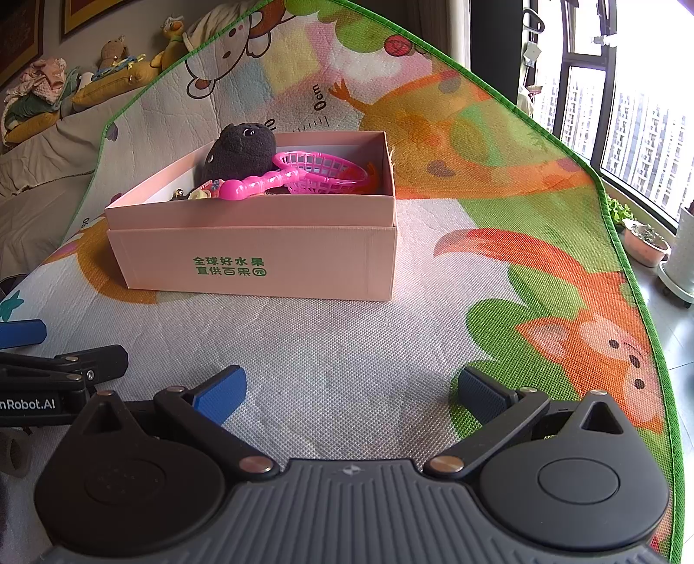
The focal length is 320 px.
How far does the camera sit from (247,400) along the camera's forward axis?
144 mm

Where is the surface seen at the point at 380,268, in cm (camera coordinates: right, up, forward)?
(1.7, 1.3, 18.3)

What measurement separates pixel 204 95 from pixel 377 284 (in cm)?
58.4

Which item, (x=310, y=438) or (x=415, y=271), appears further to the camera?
(x=415, y=271)

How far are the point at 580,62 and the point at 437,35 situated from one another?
8.351 feet

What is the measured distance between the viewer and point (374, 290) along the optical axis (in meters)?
0.193

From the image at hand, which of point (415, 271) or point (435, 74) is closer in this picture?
point (415, 271)

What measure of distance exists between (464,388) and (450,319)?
5.8 centimetres

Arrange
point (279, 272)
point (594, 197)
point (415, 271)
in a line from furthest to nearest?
point (594, 197) > point (415, 271) > point (279, 272)

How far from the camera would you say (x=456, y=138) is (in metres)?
0.399

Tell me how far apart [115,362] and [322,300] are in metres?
0.132

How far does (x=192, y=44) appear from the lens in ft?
2.585

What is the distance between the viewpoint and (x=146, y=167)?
1.876 ft

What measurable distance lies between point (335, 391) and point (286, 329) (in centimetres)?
5.1

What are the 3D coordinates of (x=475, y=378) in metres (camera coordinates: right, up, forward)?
(0.051, -0.035, 0.122)

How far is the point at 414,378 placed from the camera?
15.5cm

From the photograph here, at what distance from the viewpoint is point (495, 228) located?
0.284 m

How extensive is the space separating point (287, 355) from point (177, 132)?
615 millimetres

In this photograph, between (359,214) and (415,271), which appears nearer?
(359,214)

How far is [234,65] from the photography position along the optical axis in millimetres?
467

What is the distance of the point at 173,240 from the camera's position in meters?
0.178

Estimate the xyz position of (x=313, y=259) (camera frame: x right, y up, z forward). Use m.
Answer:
(-0.021, 0.019, 0.181)

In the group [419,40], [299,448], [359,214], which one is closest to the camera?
[299,448]
